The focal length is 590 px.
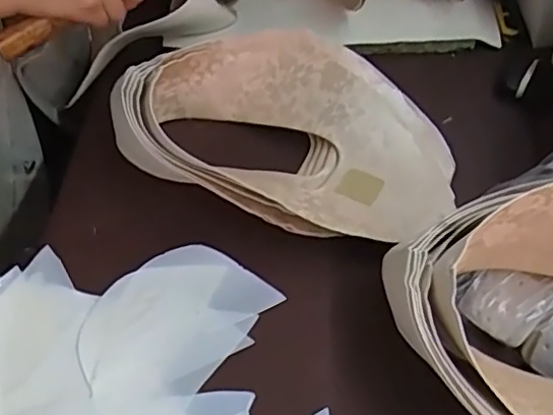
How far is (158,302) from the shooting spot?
1.314ft

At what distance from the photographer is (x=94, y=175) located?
49.3 centimetres

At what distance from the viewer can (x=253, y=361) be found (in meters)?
0.371

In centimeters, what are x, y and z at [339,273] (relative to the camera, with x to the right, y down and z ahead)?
(4.2, 4.4, 39.8)

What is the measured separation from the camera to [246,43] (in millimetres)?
476

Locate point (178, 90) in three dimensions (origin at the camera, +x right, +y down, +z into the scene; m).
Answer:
(-0.082, -0.099, 0.497)

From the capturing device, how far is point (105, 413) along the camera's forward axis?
35.5 centimetres

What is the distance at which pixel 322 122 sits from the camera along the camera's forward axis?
0.475m

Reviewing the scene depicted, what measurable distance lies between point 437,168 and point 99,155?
0.278m

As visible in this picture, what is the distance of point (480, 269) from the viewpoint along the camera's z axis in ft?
1.244

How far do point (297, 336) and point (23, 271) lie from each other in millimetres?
196

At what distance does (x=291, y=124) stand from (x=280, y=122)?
0.42 inches

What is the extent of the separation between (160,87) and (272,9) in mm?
172

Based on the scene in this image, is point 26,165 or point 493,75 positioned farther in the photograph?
point 26,165

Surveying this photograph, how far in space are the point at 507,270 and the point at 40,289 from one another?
312 mm

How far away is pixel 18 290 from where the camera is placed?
0.406 m

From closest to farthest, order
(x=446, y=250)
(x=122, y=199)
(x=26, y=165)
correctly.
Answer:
(x=446, y=250)
(x=122, y=199)
(x=26, y=165)

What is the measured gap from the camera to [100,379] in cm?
36.7

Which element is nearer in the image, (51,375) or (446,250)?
(446,250)

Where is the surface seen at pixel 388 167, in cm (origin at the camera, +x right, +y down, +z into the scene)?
(8.7, -3.1, 45.7)

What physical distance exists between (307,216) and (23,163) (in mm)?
395

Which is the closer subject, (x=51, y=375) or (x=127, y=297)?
(x=51, y=375)

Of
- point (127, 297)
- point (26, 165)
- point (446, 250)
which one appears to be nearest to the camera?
point (446, 250)
